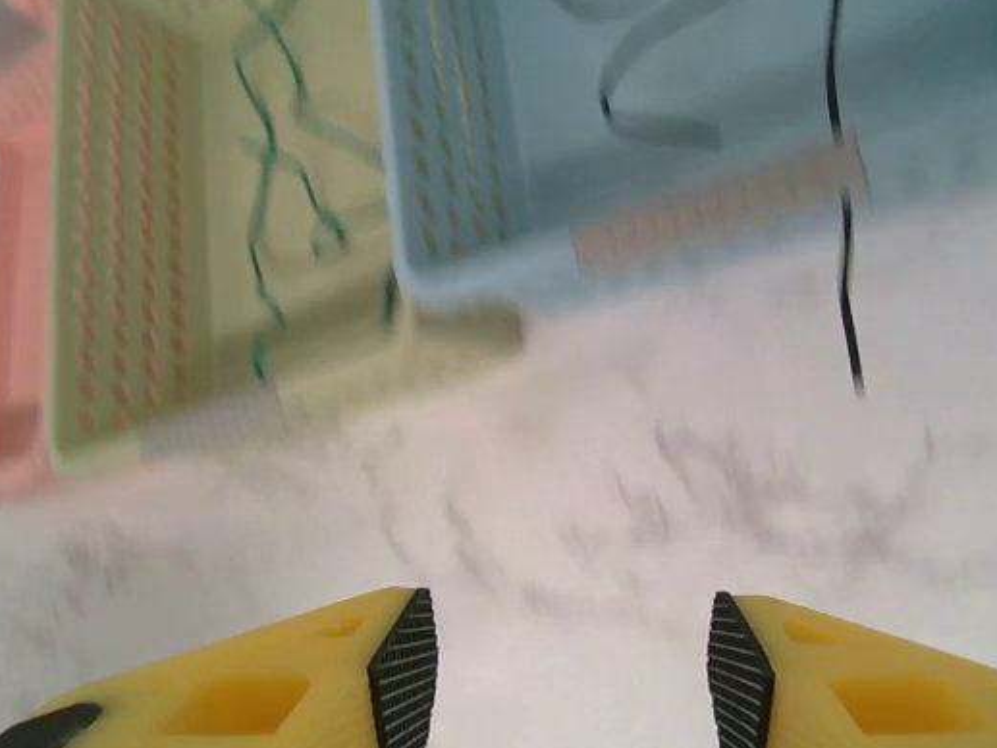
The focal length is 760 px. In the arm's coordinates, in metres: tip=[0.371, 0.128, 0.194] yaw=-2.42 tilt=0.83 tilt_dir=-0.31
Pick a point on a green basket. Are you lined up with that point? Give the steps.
Green basket: pixel (176, 359)
Going straight down, the gripper lands at: (846, 559)
Gap right in the image ~ -0.321 m
Gap up in the image ~ 0.092 m
Image right, in the arm's axes = (cos(yaw), sin(yaw)) = (cos(-2.42), sin(-2.42)) = (-0.751, -0.661)
Image up, in the arm's axes = (-sin(yaw), cos(yaw)) = (0.661, -0.751)
Move = gap right * image right + gap up * image up = -0.321 * (-0.751, -0.661) + 0.092 * (0.661, -0.751) = (0.302, 0.143) m
Goal = tip + move = (0.371, 0.128) + (0.302, 0.143) = (0.673, 0.271) m
Length of the move = sqrt(0.302**2 + 0.143**2) = 0.334 m
Lined up (within 0.02 m)? 0.334 >= 0.02, so no
